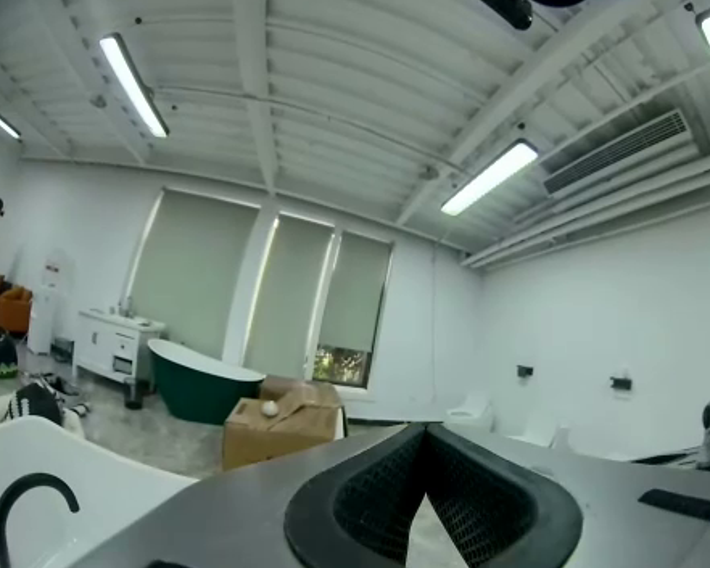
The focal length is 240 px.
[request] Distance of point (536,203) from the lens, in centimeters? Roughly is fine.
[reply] 208
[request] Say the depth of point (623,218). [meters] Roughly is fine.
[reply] 1.36
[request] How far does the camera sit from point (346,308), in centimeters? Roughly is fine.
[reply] 315
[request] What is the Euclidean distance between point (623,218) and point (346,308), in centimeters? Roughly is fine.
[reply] 324
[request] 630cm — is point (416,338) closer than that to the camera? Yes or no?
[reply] Yes.
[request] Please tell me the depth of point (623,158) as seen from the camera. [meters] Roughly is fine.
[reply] 0.94
